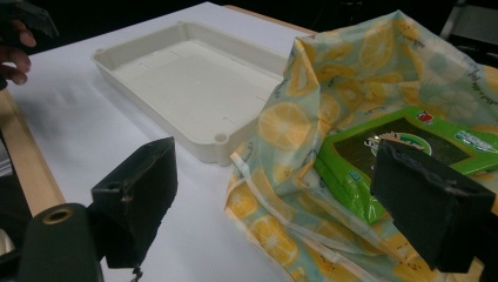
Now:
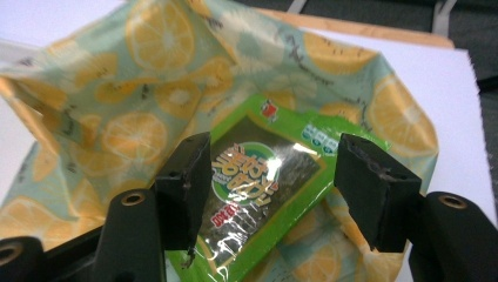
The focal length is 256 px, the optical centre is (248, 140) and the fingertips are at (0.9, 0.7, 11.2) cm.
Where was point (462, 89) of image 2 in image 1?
out of view
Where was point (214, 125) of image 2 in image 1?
[371, 119]
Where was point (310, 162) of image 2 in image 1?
[461, 153]
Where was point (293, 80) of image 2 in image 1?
[456, 98]
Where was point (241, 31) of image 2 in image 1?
[437, 52]
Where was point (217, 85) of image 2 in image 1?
[372, 99]
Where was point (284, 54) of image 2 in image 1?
[465, 73]
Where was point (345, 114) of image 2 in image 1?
out of view
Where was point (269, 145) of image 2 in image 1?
[423, 137]
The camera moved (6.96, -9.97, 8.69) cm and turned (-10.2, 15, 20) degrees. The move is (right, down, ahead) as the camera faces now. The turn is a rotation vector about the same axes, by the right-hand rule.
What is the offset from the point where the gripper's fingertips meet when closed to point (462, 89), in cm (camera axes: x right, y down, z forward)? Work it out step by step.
In image 1: out of view, so can't triangulate
Depth ≈ 25.5 cm
Right of the camera ≈ 21.5 cm
Down from the camera ≈ -5.1 cm
From the fingertips = (right, down, depth) - fingertips = (21.5, -5.1, 25.5) - (0.9, 0.7, 11.2) = (20.6, -5.8, 14.3) cm
Between the fingers? no
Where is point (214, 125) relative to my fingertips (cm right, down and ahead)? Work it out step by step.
In image 1: (371, 119)
Lens distortion: small
With the camera's turn undone = (371, 119) rotated by (10.2, -15, -20) degrees = (279, 48)
Disparity in y = 48 - 125 = -77 px
Pixels from centre = 48 - 140 = -92 px
Depth = (focal length * move down - pixels from centre * move ahead) / disparity = (256 * (-9.97) - (-92) * 8.69) / (-77) = (-2552.32 - (-799.48)) / (-77) = -1752.84 / (-77) = 22.8 cm
Right of the camera = (x - centre x) * depth / focal length = (214 - 248) * 22.8 / 256 = -3.0 cm
Down from the camera = (y - centre y) * depth / focal length = (125 - 140) * 22.8 / 256 = -1.3 cm
From the fingertips = (right, down, depth) - fingertips = (-3.0, -1.3, 22.8) - (0.9, 0.7, 11.2) = (-3.9, -2.0, 11.6) cm
Between the fingers? no
